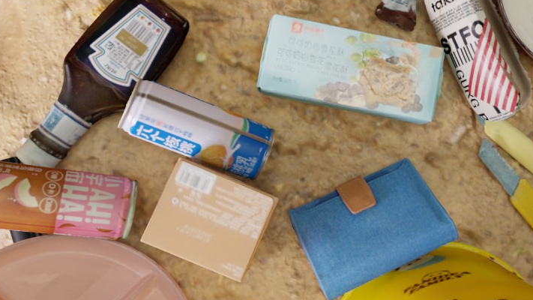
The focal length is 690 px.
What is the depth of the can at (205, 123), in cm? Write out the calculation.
Endpoints: (127, 103), (267, 156)
True size ≈ 13.9 cm
Apparent size = √((267 − 127)² + (156 − 103)²) = 150 px
Depth = focal length × true size / apparent size = 690 × 13.9 / 150 = 63.9 cm
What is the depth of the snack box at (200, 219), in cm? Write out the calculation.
Endpoints: (159, 197), (259, 242)
True size ≈ 9.9 cm
Apparent size = √((259 − 159)² + (242 − 197)²) = 110 px
Depth = focal length × true size / apparent size = 690 × 9.9 / 110 = 62.1 cm
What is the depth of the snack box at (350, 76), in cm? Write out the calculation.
Endpoints: (262, 52), (440, 88)
True size ≈ 17.9 cm
Apparent size = √((440 − 262)² + (88 − 52)²) = 182 px
Depth = focal length × true size / apparent size = 690 × 17.9 / 182 = 67.9 cm
